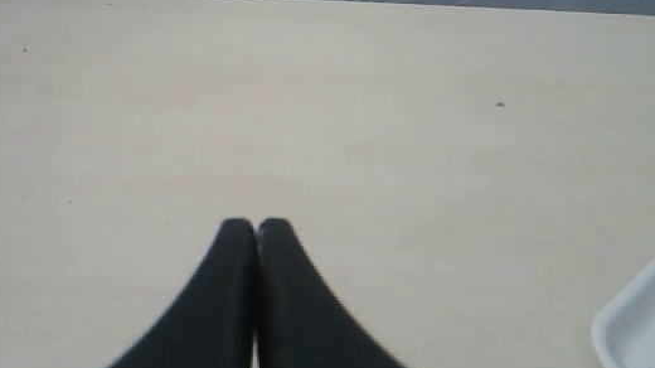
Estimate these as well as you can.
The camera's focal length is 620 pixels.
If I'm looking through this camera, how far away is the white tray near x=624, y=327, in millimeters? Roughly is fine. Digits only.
321
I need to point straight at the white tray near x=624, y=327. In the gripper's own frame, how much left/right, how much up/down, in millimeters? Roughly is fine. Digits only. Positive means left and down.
(-189, 151)
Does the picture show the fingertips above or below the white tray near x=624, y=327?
above
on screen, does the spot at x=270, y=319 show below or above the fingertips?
below
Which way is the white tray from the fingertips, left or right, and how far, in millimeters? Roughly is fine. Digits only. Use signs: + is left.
-189
